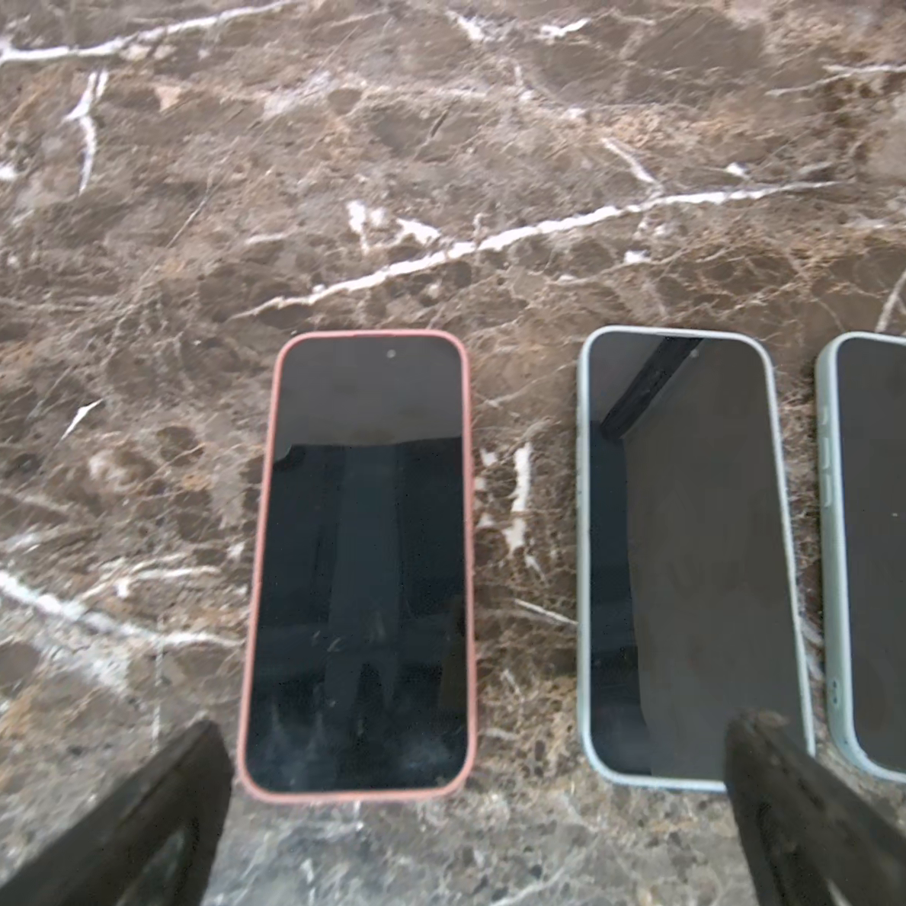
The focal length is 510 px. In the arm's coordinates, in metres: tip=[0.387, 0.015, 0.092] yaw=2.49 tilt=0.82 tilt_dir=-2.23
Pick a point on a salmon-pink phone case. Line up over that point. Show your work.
Salmon-pink phone case: pixel (466, 436)
Spot straight below the gripper: (470, 708)
Gap right in the image ≈ -0.001 m
Gap up in the image ≈ 0.087 m
Image right, in the arm's axes = (cos(yaw), sin(yaw)) = (cos(2.49), sin(2.49)) = (-0.795, 0.606)
Image up, in the arm's axes = (-sin(yaw), cos(yaw)) = (-0.606, -0.795)
Move = gap right × image right + gap up × image up = -0.001 × (-0.795, 0.606) + 0.087 × (-0.606, -0.795) = (-0.052, -0.070) m
New position = tip + move = (0.387, 0.015) + (-0.052, -0.070) = (0.335, -0.055) m
Distance to move = √((-0.052)² + (-0.070)²) = 0.087 m
Lined up before moving (within 0.02 m)? 0.087 ≥ 0.02, so no
